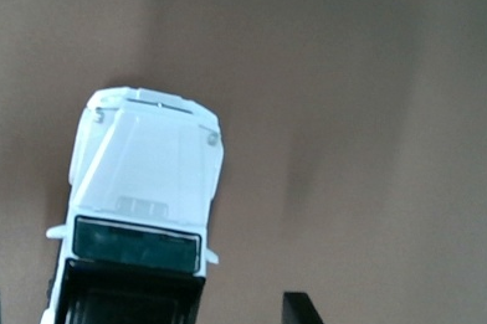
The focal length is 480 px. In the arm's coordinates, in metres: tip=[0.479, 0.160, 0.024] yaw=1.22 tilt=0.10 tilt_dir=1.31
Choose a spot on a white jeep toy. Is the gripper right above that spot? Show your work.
White jeep toy: pixel (137, 237)
Spot straight below the gripper: (145, 300)
Error right in the image ~ -0.002 m
Error up in the image ~ 0.027 m
Image right, in the arm's axes = (cos(yaw), sin(yaw)) = (cos(1.22), sin(1.22)) = (0.344, 0.939)
Image up, in the arm's axes = (-sin(yaw), cos(yaw)) = (-0.939, 0.344)
Move = error right * image right + error up * image up = -0.002 * (0.344, 0.939) + 0.027 * (-0.939, 0.344) = (-0.026, 0.007) m
Goal = tip + move = (0.479, 0.160) + (-0.026, 0.007) = (0.453, 0.167) m
Distance to move = sqrt((-0.026)**2 + 0.007**2) = 0.027 m
Lined up (within 0.02 m)? 0.027 >= 0.02, so no
